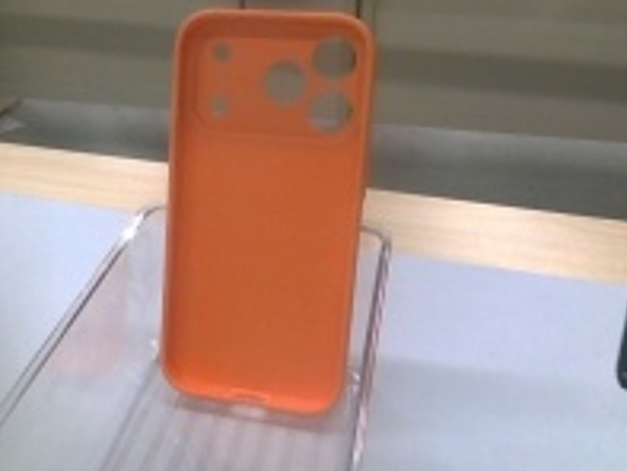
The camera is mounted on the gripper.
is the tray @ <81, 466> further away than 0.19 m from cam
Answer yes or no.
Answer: yes
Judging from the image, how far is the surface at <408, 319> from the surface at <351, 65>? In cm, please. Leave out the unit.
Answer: 13.4
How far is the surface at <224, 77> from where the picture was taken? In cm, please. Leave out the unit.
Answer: 26.3
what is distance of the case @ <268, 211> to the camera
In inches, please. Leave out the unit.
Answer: 10.6
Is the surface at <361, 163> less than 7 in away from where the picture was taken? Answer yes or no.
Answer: no
